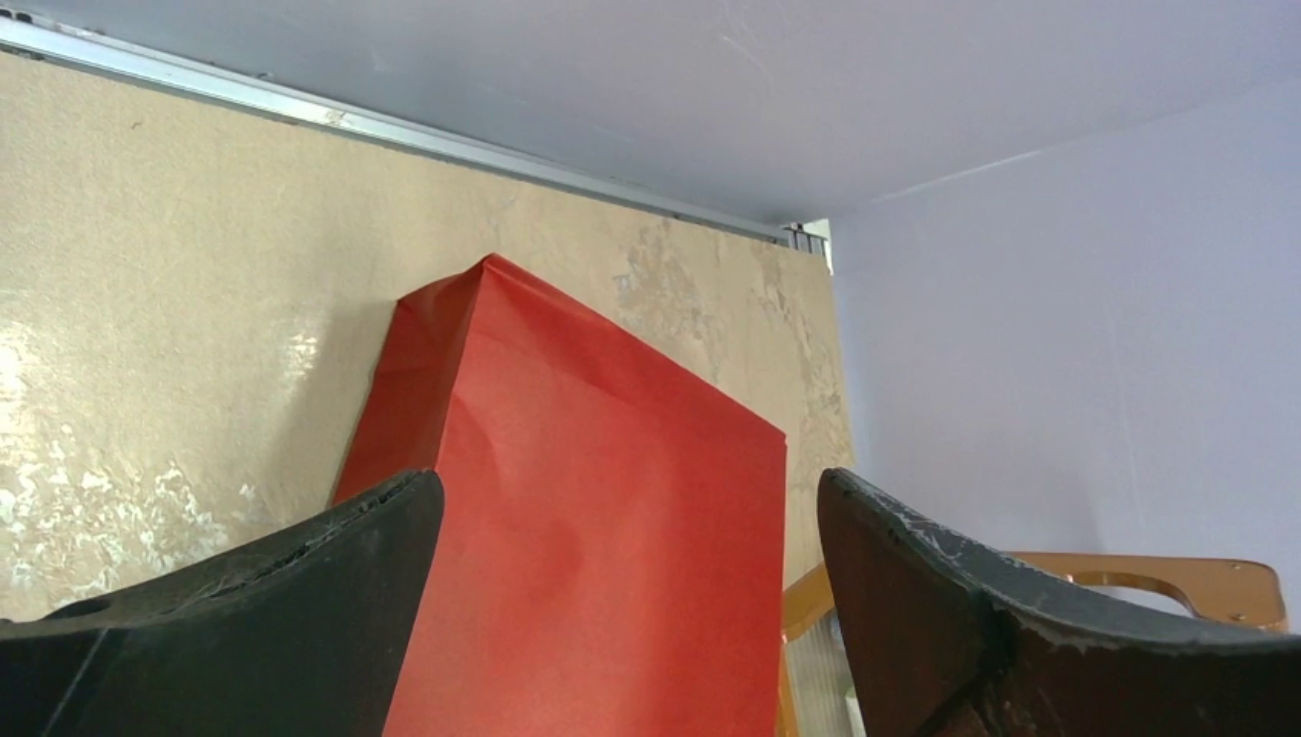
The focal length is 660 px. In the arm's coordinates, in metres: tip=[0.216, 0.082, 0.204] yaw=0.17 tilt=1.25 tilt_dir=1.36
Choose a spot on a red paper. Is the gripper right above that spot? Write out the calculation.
Red paper: at (599, 622)
Where the gripper would land: (287, 504)
Error right in the image: about 0.097 m
Error up in the image: about -0.047 m
Image right, in the arm's axes = (cos(yaw), sin(yaw)) = (cos(0.17), sin(0.17)) = (0.986, 0.169)
Image up, in the arm's axes = (-sin(yaw), cos(yaw)) = (-0.169, 0.986)
Move = error right * image right + error up * image up = 0.097 * (0.986, 0.169) + (-0.047) * (-0.169, 0.986) = (0.104, -0.030) m
New position = tip + move = (0.216, 0.082) + (0.104, -0.030) = (0.320, 0.052) m
Length of the move = sqrt(0.104^2 + (-0.030)^2) = 0.108 m
Lined up (within 0.02 m)? 0.108 >= 0.02, so no
